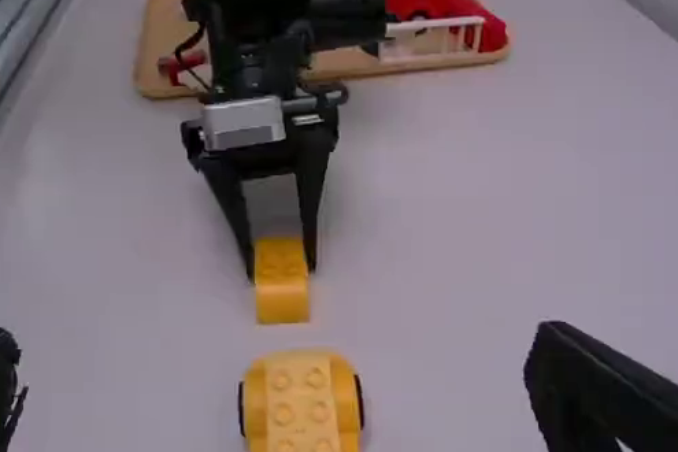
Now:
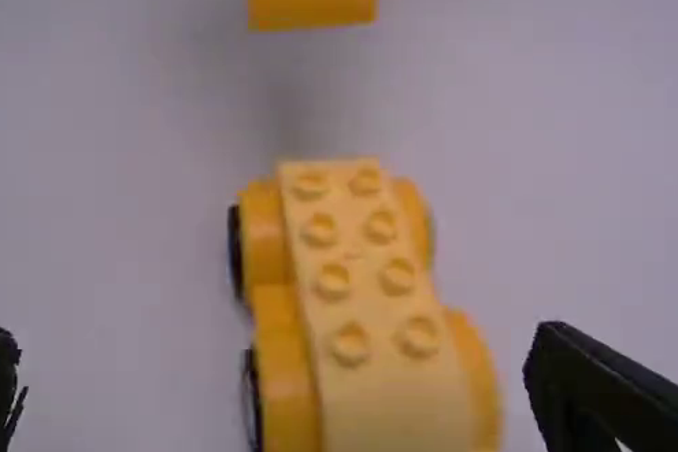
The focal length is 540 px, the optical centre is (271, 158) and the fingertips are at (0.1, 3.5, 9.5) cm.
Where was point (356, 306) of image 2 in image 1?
out of view
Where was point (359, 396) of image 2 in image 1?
out of view
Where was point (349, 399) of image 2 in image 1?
out of view
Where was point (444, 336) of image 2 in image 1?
out of view
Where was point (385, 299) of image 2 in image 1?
out of view
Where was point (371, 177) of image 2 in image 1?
[320, 374]
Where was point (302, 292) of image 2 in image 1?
out of view
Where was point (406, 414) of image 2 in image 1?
out of view
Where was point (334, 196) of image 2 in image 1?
[295, 389]
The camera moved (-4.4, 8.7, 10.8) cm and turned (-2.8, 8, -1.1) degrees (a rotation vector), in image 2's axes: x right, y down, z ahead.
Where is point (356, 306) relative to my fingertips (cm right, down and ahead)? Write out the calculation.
Match in image 1: out of view, so can't triangulate
Depth by eye ~ 12.7 cm
Right of the camera = (x - centre x) * depth / focal length = (356 - 271) * 12.7 / 540 = 2.0 cm
Down from the camera = (y - centre y) * depth / focal length = (306 - 158) * 12.7 / 540 = 3.5 cm
Offset = (right, down, depth) - fingertips = (2.0, 3.5, 12.7) - (0.1, 3.5, 9.5) = (1.9, 0.0, 3.2) cm
Between the fingers? no
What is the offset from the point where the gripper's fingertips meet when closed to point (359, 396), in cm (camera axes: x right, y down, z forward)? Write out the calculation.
Match in image 1: out of view, so can't triangulate
Depth by eye ~ 11.3 cm
Right of the camera = (x - centre x) * depth / focal length = (359 - 271) * 11.3 / 540 = 1.8 cm
Down from the camera = (y - centre y) * depth / focal length = (396 - 158) * 11.3 / 540 = 5.0 cm
Offset = (right, down, depth) - fingertips = (1.8, 5.0, 11.3) - (0.1, 3.5, 9.5) = (1.7, 1.5, 1.8) cm
Between the fingers? no
